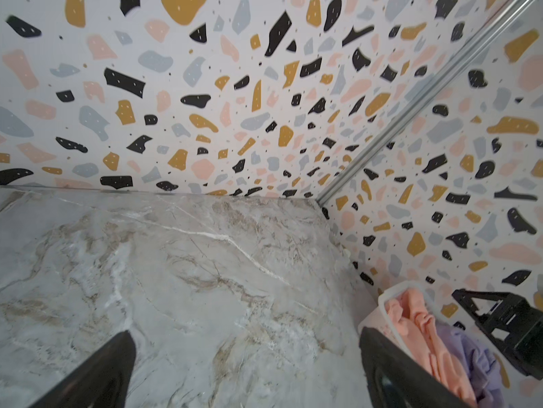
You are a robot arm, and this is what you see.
the point at column 403, row 288 depth (from camera) = 61.4 cm
viewer distance to the point at column 72, row 269 = 30.6 cm
Euclidean the point at column 225, row 21–the point at column 113, row 39 = 14.8 cm
the point at column 20, row 311 depth value = 25.0 cm
the point at column 403, row 186 depth (from camera) = 71.1 cm
